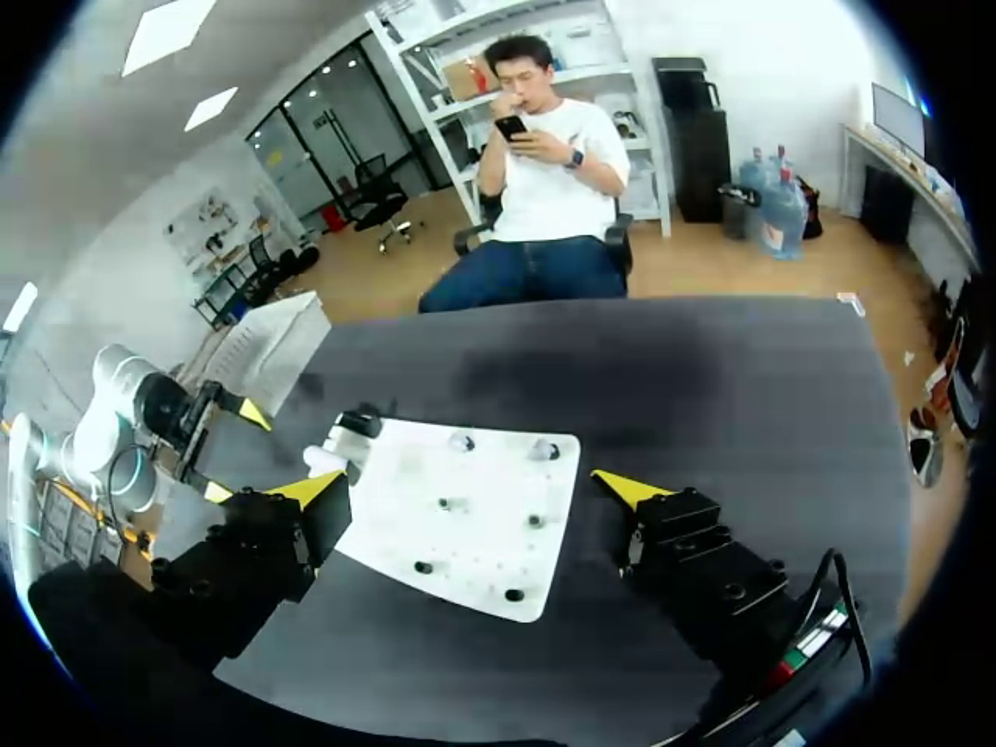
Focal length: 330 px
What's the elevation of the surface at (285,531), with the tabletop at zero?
212 mm.
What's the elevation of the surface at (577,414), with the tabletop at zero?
0 mm.
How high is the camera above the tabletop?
262 mm.
